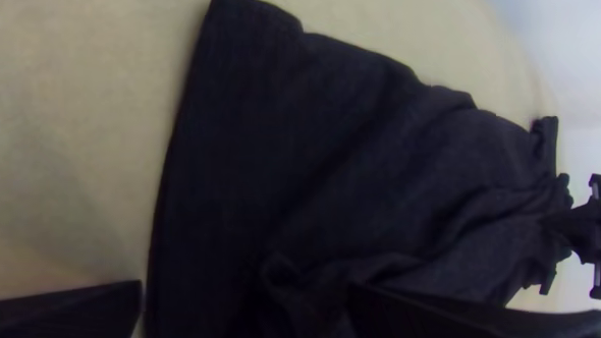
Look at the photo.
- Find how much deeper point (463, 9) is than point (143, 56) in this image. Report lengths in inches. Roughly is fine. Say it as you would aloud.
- Eight inches.
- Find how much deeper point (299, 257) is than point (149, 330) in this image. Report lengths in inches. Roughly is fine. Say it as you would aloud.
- One inch.
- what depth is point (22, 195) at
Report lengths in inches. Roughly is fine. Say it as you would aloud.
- Three inches.
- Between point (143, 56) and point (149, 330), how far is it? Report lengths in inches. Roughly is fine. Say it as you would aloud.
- Four inches.
